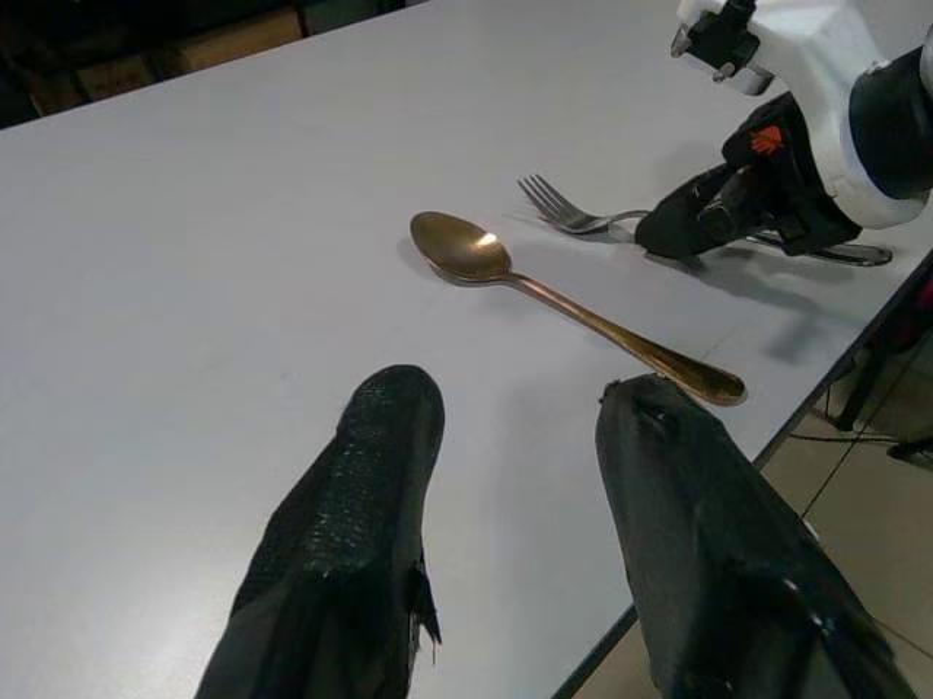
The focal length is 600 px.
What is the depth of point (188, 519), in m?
0.22
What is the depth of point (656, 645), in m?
0.07
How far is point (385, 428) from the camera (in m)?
0.07
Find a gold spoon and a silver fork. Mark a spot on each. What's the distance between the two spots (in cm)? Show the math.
Gold spoon: at (464, 251), depth ≈ 31.8 cm
Silver fork: at (556, 210), depth ≈ 35.2 cm
Difference across the image ≈ 6.2 cm
Depth difference = 35.2 − 31.8 = 3.4 cm
Distance = √(difference across the image² + depth difference²) = √(6.2² + 3.4²) = 7.1 cm
